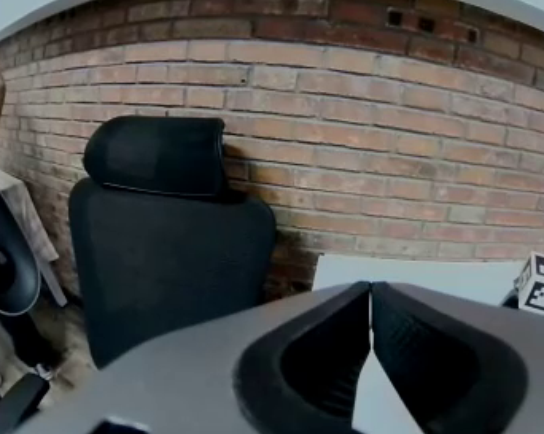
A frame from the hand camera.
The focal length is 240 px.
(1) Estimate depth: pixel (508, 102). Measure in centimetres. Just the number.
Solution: 34.5
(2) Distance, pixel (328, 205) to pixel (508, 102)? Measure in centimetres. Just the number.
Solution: 54.9
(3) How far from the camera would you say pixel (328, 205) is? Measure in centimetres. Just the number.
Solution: 61.9
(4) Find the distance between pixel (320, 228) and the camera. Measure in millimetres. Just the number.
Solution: 656
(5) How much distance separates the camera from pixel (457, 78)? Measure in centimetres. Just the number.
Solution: 37.3
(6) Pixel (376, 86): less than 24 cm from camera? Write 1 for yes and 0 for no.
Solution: 0
